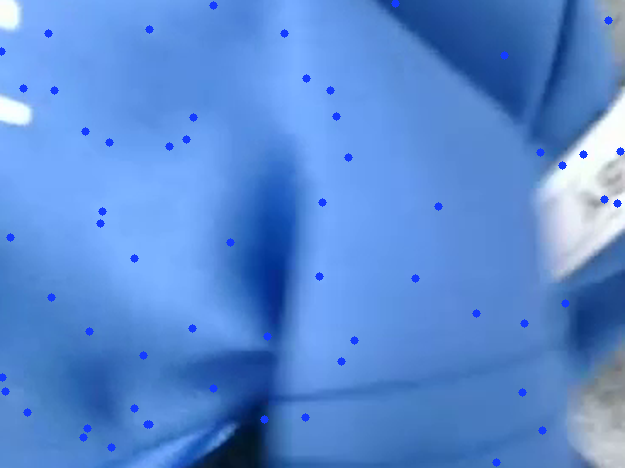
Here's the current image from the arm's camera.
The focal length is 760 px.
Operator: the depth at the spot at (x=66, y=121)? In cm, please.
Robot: It's roughly 10.6 centimeters from the lens.
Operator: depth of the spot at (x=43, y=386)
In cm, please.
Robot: Roughly 11.9 centimeters.
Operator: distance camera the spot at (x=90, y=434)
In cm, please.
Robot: 12.2 centimeters from the camera.
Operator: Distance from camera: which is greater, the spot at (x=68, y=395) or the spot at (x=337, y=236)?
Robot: I think the spot at (x=68, y=395).
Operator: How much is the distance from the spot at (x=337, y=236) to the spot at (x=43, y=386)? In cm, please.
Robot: Looks like 5.6 centimeters.
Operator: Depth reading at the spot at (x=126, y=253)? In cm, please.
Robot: Depth: 10.8 centimeters.
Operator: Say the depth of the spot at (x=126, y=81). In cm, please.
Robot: Looks like 10.4 centimeters.
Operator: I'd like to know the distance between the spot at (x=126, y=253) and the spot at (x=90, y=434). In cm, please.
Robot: That's roughly 3.2 centimeters.
